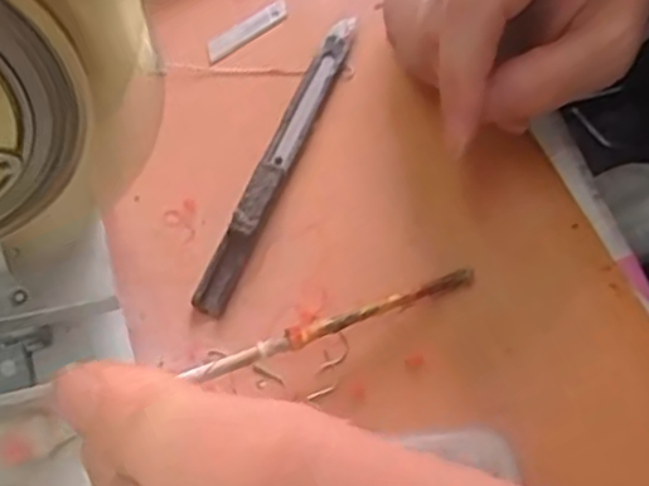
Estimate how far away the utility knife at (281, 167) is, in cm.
29.5
